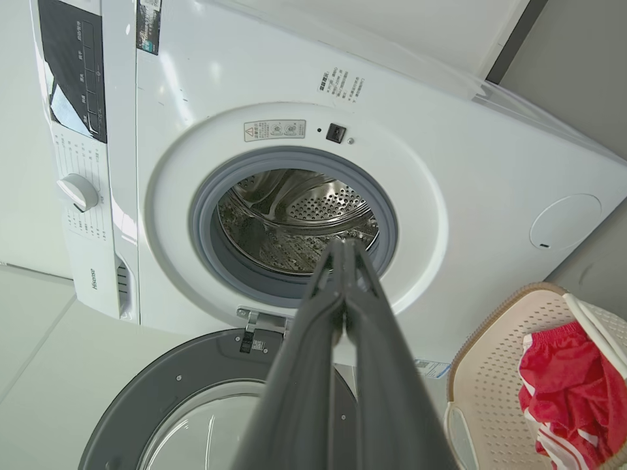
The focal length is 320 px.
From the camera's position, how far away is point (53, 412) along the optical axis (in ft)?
3.446

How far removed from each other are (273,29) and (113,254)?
451 mm

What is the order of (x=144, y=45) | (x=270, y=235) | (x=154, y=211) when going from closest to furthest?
(x=144, y=45) → (x=154, y=211) → (x=270, y=235)

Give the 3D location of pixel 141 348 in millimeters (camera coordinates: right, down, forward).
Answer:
(-653, 430, 1277)

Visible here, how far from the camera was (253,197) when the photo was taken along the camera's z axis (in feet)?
3.090

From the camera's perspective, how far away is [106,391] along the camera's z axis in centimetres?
112.7

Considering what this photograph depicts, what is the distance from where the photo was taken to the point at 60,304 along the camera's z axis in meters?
1.339

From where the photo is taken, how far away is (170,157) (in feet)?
1.498

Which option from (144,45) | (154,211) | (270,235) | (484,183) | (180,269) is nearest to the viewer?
(144,45)

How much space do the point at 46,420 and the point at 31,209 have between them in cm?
69.8

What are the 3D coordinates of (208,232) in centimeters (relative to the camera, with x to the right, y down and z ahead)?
(-17.3, -0.4, 54.8)

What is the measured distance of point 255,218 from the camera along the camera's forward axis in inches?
37.96

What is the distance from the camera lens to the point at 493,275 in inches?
21.88

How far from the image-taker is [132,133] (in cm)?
43.3

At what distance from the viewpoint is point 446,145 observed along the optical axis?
1.348ft

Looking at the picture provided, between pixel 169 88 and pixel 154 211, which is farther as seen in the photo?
pixel 154 211

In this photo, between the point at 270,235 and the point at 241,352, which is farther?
the point at 270,235

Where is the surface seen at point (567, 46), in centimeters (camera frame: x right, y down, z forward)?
(56.6, -42.5, 66.7)

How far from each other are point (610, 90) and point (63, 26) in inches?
33.30

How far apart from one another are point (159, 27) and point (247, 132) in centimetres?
14.2

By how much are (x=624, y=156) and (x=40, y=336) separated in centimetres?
175.2

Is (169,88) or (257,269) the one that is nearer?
(169,88)

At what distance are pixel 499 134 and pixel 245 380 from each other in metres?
0.565
